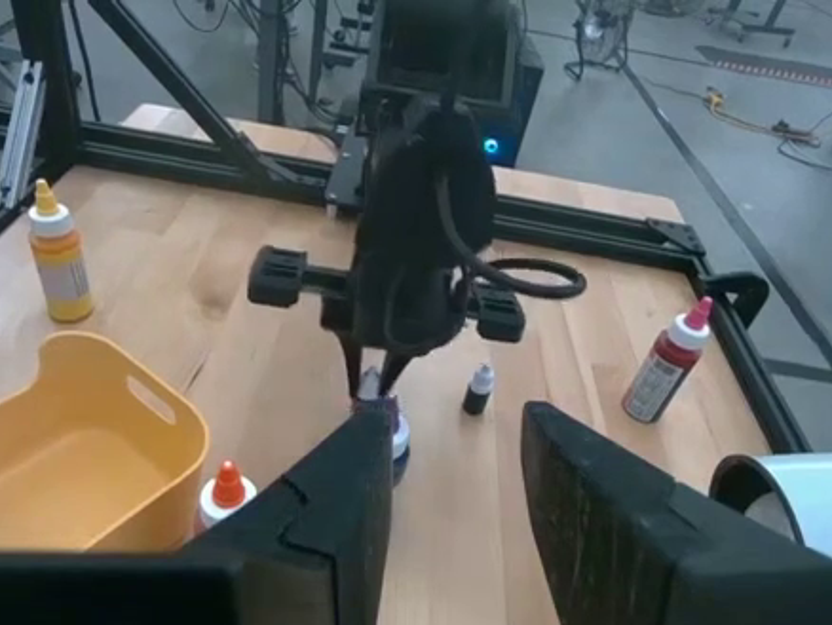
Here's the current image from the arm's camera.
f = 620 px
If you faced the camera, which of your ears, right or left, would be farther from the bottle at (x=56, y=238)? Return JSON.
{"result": "left"}

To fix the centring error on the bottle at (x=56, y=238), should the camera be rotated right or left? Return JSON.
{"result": "left"}

